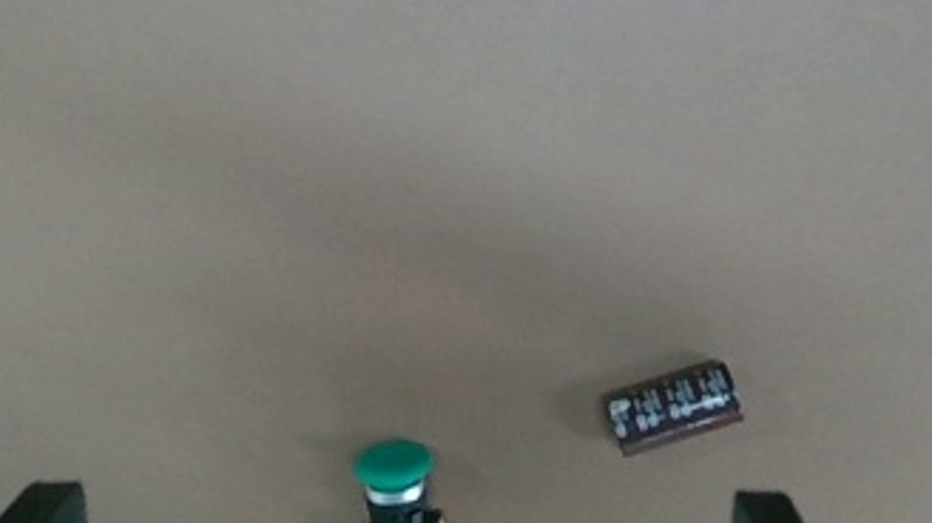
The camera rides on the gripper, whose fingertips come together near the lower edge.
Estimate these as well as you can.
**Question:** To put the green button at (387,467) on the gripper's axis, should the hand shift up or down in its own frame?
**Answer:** In the end effector's frame, pointing straight at the green button at (387,467) requires the gripper to move down.

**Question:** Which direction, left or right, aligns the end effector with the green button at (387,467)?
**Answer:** The lateral correction needed for the green button at (387,467) is to the left.

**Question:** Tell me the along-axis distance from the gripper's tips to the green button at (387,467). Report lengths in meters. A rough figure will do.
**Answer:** The approach depth from the fingertips to the green button at (387,467) is about 0.35 m.

